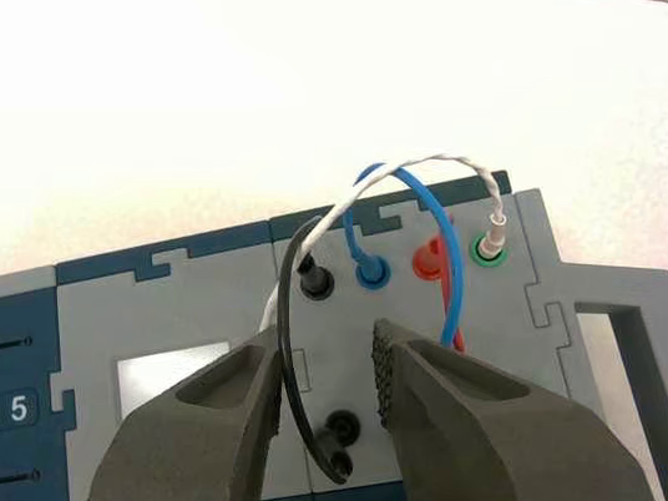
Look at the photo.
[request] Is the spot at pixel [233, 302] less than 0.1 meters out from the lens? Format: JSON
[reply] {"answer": false}
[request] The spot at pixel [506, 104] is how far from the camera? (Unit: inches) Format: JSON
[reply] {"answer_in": 11.8}
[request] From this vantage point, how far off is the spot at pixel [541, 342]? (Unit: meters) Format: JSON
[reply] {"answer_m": 0.203}
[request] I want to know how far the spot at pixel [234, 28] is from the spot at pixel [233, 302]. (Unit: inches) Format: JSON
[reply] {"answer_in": 7.6}
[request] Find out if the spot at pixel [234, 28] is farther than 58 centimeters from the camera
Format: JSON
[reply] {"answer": false}
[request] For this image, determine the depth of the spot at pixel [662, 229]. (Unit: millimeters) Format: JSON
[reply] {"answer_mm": 282}
